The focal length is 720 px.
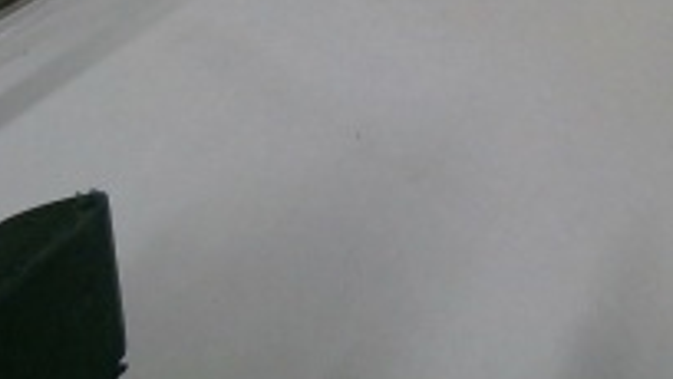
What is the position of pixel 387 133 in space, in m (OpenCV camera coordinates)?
(0.013, -0.014, 0.175)

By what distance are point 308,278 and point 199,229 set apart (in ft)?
0.088

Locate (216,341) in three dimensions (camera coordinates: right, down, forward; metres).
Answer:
(-0.023, 0.030, 0.144)

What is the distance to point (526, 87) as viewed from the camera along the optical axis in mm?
185

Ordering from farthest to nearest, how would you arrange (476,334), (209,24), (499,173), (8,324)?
(209,24) → (499,173) → (476,334) → (8,324)

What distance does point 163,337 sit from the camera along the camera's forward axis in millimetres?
144

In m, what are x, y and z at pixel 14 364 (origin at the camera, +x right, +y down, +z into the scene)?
(-0.030, 0.016, 0.071)

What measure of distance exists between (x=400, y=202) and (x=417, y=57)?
0.157 ft

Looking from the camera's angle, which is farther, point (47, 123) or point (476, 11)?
point (476, 11)

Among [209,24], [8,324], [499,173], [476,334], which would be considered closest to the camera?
[8,324]

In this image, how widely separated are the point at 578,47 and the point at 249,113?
3.64 inches

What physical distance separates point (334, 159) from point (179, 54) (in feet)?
0.173

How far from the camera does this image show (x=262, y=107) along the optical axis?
0.589 feet

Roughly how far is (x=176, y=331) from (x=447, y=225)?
6.1 cm

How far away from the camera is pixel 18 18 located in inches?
7.74

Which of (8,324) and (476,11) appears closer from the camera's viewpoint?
(8,324)

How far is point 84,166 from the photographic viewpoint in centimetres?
16.9

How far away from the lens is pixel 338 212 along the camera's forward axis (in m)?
0.161

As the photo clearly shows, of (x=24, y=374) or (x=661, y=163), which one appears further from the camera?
(x=661, y=163)

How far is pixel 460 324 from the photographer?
14.6 centimetres

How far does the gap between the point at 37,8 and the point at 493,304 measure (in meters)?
0.143

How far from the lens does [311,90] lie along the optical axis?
183 mm

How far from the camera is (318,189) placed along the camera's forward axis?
16.5cm
